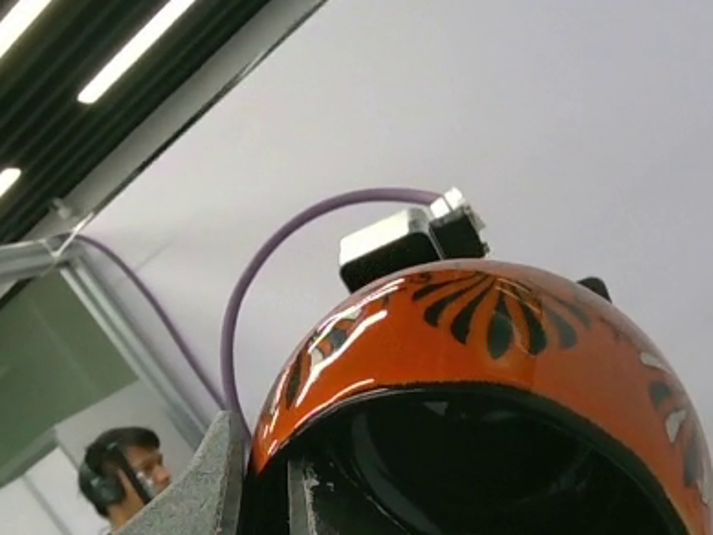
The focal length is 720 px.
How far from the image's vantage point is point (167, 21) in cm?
284.9

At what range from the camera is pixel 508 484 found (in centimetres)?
15.0

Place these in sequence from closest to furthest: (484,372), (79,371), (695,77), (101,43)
(484,372) → (695,77) → (101,43) → (79,371)

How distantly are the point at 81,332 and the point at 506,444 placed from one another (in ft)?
12.558

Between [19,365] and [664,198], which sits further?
[19,365]

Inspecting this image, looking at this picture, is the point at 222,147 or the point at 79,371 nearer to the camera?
the point at 222,147

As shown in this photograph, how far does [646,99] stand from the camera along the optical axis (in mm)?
734

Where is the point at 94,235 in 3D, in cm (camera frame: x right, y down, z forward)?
(-32.7, -4.0, 87.7)

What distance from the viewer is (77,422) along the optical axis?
2.818 metres

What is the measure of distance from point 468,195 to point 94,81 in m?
2.501

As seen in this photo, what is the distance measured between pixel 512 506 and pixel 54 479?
12.559 ft

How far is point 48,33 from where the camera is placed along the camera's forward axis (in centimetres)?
245.5

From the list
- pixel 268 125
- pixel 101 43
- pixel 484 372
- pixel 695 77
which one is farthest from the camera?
pixel 101 43

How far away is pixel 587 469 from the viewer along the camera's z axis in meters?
0.144

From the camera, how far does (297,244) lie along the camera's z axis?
82.4 centimetres

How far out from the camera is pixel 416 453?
151 mm

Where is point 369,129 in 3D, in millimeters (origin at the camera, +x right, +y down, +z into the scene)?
(12, -147, 790)

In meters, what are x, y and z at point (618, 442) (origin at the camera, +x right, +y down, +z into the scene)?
(0.037, 0.025, 0.103)

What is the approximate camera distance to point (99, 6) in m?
2.518

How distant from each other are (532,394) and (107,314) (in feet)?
2.717

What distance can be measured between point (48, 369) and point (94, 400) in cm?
31.2

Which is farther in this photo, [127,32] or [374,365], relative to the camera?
[127,32]
